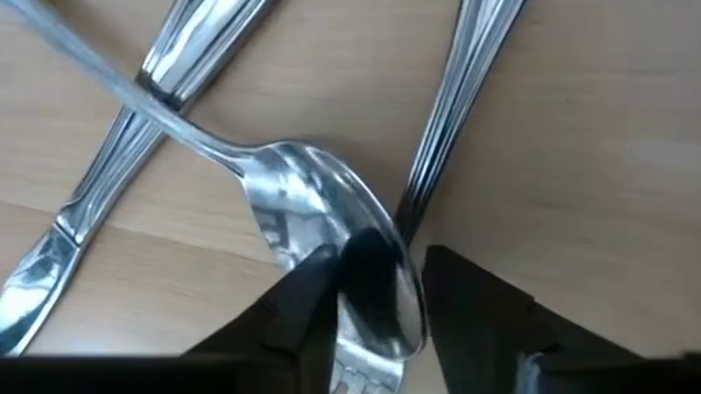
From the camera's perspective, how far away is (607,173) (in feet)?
0.288

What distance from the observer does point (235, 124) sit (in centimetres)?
11.1

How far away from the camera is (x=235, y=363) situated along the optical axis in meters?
0.035

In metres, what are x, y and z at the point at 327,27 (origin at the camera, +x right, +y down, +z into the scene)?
(-0.005, -0.037, 0.097)

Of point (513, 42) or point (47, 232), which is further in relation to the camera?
point (47, 232)

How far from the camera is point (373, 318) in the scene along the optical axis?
0.103 metres

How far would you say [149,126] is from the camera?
4.59 inches

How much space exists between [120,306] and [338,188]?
9.4 cm

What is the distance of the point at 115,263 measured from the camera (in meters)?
0.138

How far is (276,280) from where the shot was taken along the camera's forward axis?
12.0 cm

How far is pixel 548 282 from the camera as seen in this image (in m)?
0.097

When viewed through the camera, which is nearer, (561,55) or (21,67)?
(561,55)

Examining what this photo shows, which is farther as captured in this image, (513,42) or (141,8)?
(141,8)

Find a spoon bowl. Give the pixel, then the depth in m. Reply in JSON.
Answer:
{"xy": [323, 229], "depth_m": 0.099}

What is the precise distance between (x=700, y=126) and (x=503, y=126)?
3.4cm

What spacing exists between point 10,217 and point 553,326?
0.168 meters

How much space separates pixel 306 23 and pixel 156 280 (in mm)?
89

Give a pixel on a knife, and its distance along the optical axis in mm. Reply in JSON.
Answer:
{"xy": [154, 135], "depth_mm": 117}

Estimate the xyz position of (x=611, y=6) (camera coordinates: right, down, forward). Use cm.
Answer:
(4.7, -3.5, 8.0)
